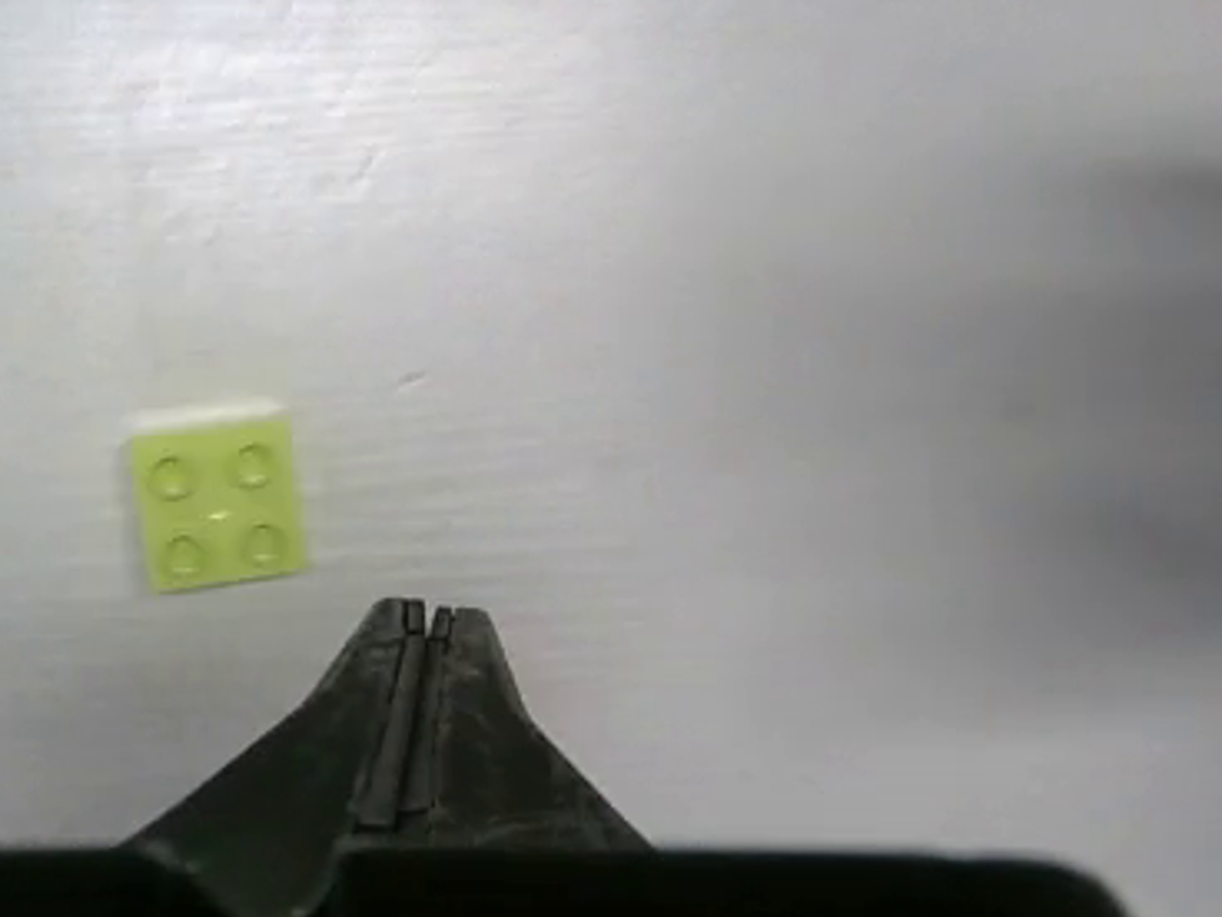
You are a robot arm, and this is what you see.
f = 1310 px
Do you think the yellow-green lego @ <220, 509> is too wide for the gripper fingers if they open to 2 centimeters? yes
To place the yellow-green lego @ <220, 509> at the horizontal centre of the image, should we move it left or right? right
